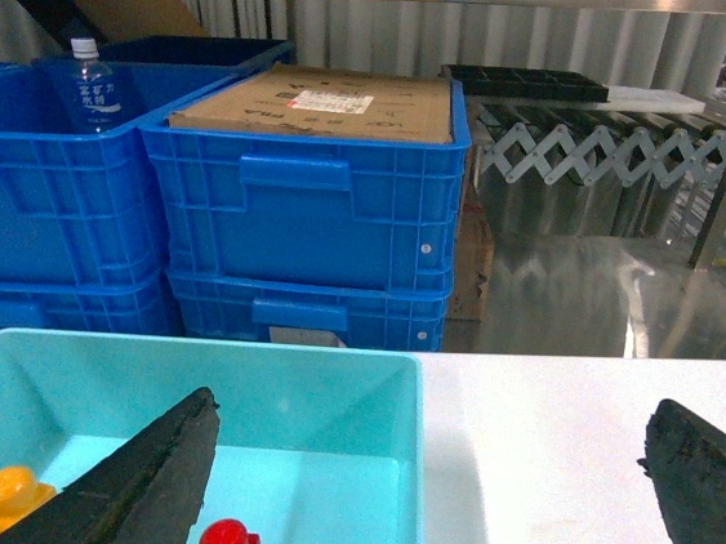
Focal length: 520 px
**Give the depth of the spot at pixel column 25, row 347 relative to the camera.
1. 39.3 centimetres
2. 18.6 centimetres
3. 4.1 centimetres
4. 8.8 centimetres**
1. 39.3 centimetres

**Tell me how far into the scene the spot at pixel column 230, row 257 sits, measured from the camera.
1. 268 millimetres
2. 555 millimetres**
2. 555 millimetres

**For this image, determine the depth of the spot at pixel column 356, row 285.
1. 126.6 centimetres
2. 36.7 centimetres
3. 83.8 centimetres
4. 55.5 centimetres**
4. 55.5 centimetres

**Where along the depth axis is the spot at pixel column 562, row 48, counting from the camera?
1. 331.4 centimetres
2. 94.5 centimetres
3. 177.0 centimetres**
3. 177.0 centimetres

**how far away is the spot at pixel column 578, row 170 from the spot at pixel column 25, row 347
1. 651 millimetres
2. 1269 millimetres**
2. 1269 millimetres

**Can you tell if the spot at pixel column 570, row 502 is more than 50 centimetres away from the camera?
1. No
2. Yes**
1. No

